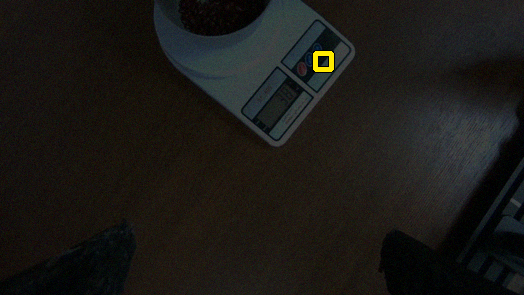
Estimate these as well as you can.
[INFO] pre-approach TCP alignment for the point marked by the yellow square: right 71 mm / up 26 mm
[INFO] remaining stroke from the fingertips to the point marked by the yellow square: 251 mm
